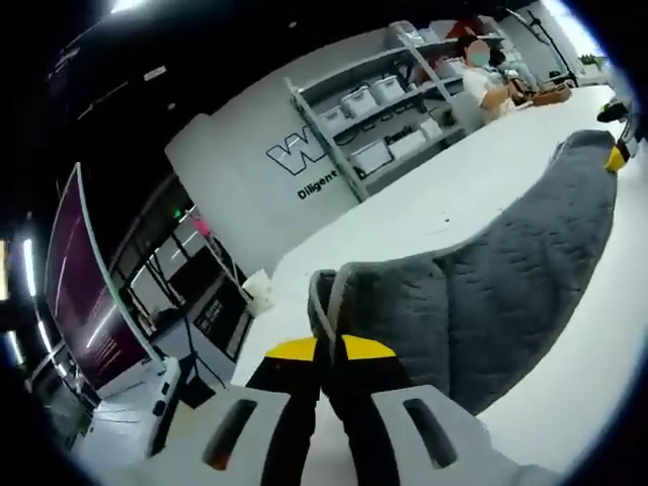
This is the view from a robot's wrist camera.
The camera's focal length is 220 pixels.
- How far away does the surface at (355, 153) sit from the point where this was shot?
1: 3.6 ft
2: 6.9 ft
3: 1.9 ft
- 2: 6.9 ft
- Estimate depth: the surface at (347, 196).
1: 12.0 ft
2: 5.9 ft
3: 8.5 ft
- 3: 8.5 ft
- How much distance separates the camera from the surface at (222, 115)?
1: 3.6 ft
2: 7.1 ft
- 2: 7.1 ft
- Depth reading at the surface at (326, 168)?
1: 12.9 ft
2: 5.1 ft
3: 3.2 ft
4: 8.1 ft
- 4: 8.1 ft
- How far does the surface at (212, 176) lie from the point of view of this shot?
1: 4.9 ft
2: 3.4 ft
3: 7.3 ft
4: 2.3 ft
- 3: 7.3 ft
